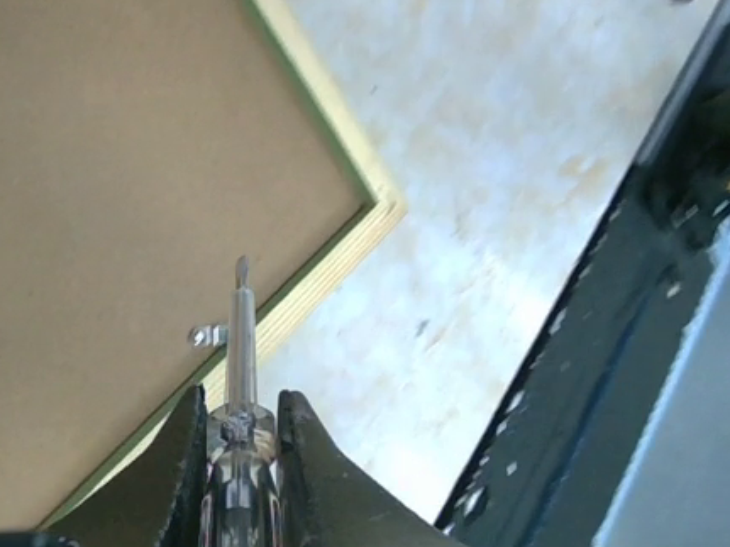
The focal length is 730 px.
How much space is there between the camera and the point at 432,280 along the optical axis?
0.419 m

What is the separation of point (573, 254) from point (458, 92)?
13.7 centimetres

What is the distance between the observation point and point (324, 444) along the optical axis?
11.2cm

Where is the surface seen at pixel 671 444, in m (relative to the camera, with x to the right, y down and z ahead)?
(0.216, 0.123, 0.555)

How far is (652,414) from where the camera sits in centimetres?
54.1

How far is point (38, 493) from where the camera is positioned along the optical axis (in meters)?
0.266

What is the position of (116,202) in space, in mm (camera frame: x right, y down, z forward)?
(-102, -29, 290)

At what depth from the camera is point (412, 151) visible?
16.28 inches

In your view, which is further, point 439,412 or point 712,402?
point 712,402

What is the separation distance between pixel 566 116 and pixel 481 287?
0.137 m

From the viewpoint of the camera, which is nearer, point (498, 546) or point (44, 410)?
point (44, 410)

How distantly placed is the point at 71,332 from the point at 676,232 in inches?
17.62

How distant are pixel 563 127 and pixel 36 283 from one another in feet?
1.166

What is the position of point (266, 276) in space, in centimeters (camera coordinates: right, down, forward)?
(-4.6, 0.2, 33.6)

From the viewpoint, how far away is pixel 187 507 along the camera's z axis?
0.282ft

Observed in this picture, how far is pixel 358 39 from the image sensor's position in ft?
1.290

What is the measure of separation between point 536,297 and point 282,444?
14.97 inches

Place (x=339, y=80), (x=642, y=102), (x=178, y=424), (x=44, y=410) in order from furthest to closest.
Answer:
(x=642, y=102)
(x=339, y=80)
(x=44, y=410)
(x=178, y=424)

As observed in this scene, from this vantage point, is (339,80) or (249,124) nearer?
(249,124)

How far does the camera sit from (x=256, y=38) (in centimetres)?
34.0

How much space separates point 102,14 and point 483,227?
0.247m

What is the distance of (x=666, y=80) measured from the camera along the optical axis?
58.0 centimetres

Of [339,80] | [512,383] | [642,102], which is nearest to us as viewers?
[339,80]
